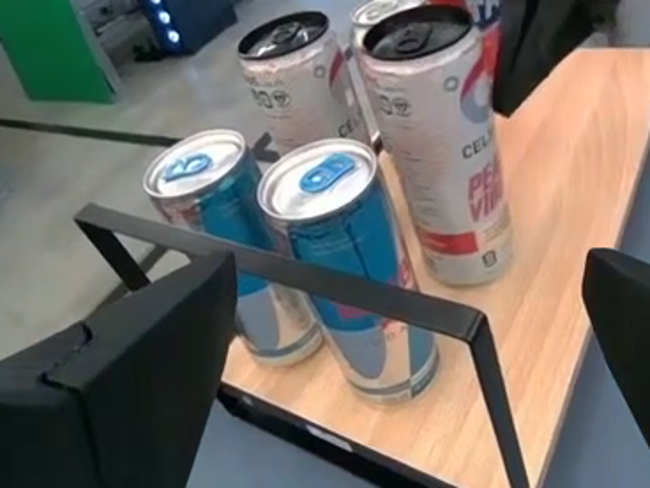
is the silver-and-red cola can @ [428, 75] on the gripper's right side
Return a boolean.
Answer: True
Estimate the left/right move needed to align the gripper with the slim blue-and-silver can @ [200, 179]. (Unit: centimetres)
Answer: 8.3 to the left
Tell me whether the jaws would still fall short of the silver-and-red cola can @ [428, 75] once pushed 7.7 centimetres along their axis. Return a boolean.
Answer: True
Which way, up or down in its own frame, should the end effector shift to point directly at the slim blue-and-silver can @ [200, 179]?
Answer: down
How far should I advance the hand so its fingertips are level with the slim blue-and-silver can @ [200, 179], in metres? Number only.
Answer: 0.151
